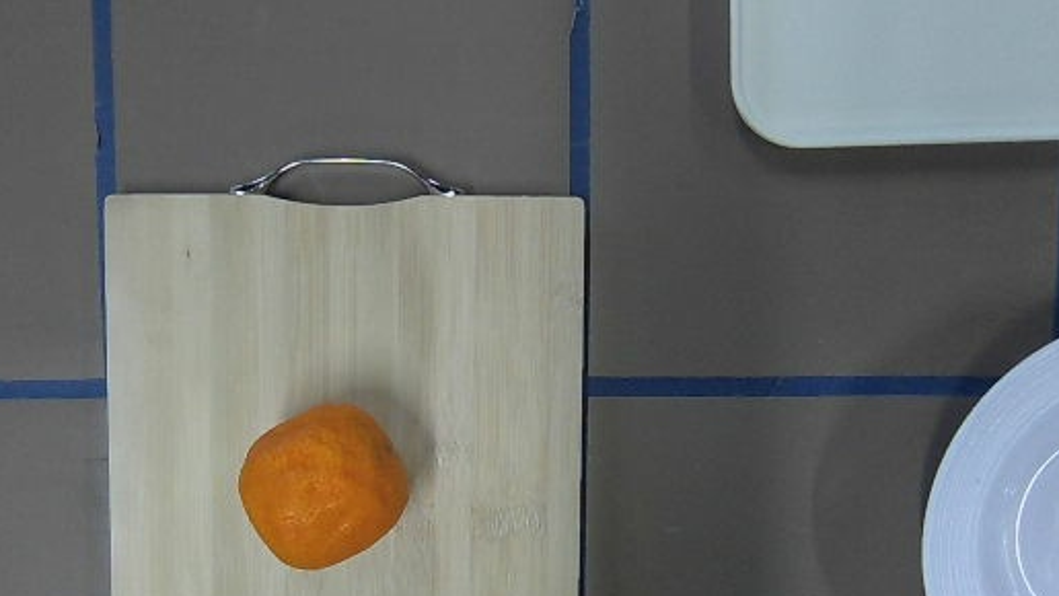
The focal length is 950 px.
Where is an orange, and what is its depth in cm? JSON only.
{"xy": [323, 479], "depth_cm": 42.0}
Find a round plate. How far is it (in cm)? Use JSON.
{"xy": [1029, 514], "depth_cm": 47.3}
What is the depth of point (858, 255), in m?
0.477
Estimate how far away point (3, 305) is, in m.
0.500
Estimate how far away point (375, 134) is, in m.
0.483
